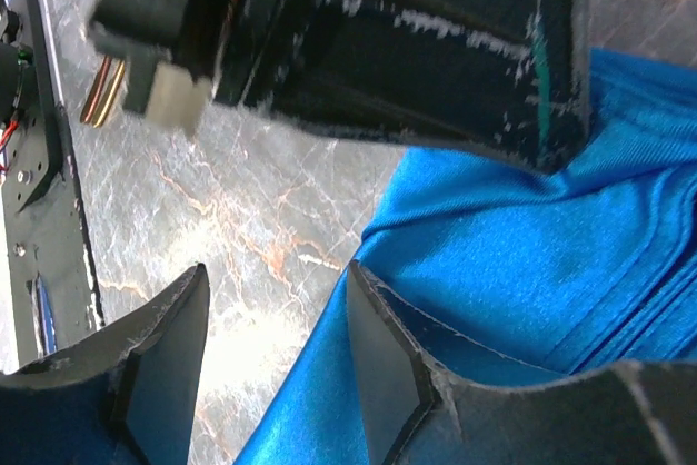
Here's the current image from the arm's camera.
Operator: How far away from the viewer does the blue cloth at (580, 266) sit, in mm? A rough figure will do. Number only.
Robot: 114
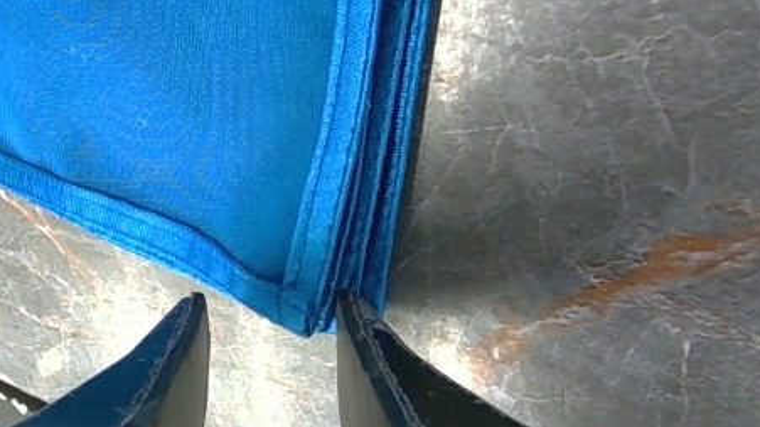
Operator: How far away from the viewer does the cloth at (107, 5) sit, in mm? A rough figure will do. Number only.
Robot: 158
